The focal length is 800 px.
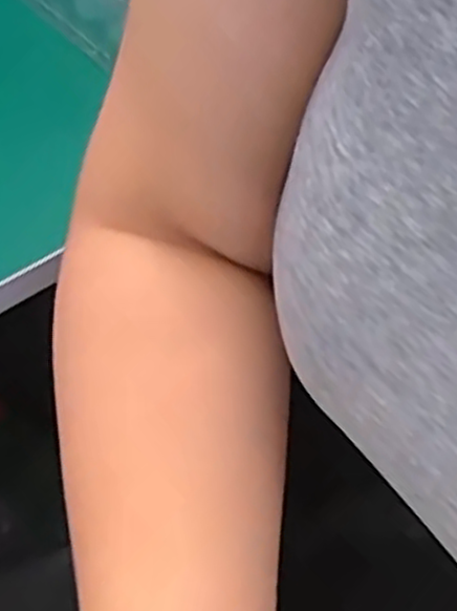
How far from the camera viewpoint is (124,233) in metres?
0.29

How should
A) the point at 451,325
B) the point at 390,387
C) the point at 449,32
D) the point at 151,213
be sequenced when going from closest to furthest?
the point at 449,32
the point at 451,325
the point at 390,387
the point at 151,213

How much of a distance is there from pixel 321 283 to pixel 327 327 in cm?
1.3

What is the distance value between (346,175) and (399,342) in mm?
50

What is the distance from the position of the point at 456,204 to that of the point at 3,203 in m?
0.61

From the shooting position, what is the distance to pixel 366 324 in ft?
0.75

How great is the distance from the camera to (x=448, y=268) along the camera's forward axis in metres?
0.21

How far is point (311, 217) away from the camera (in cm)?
23.6

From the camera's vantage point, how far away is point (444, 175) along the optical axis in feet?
0.66

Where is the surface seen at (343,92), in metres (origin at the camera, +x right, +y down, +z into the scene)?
(0.033, -0.060, 0.223)

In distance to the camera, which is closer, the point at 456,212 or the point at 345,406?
the point at 456,212

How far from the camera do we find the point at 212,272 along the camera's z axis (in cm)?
29.6

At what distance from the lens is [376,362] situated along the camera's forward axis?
234mm

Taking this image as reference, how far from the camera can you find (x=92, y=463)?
11.42 inches

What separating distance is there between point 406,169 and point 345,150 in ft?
0.07

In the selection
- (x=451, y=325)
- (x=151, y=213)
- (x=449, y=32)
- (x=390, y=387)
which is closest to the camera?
(x=449, y=32)

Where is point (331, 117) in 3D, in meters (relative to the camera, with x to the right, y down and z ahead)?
(0.030, -0.055, 0.228)

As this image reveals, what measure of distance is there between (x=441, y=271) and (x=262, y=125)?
92 mm

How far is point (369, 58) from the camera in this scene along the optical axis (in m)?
0.21

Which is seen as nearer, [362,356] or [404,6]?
[404,6]

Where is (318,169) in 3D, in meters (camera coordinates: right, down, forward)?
(0.027, -0.040, 0.234)

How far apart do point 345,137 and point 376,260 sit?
1.42 inches
